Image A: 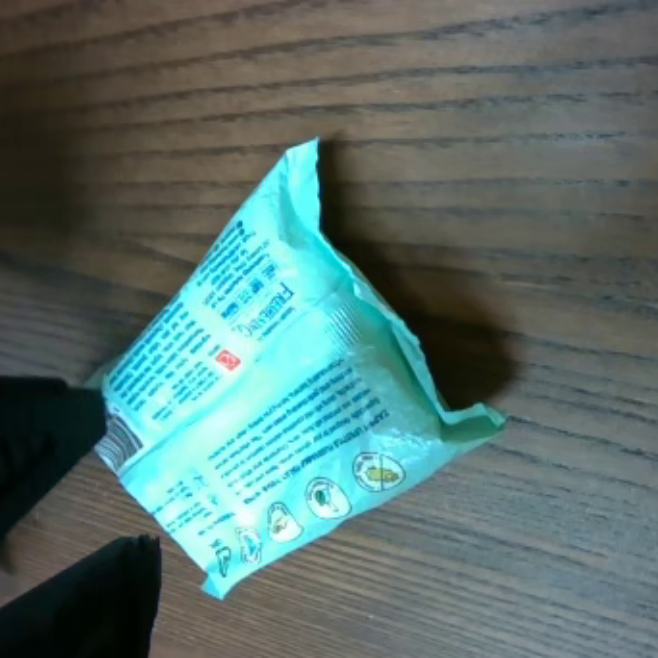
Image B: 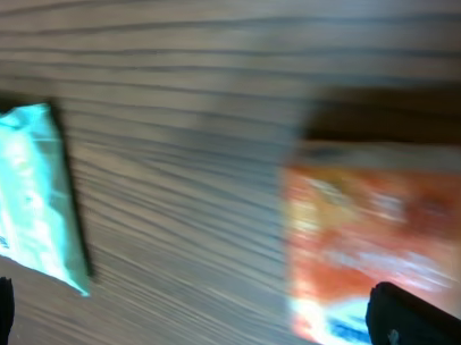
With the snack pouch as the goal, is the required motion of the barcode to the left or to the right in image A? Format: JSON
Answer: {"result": "right"}
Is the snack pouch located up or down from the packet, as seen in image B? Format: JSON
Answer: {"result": "up"}
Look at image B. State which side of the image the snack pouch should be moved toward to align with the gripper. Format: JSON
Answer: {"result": "right"}
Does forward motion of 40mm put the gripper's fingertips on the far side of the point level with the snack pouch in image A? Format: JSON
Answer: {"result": false}
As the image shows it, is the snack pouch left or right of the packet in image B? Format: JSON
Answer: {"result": "left"}
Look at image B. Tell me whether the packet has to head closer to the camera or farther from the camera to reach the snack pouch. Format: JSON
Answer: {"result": "farther"}
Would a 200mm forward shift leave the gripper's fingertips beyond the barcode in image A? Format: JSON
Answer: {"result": true}
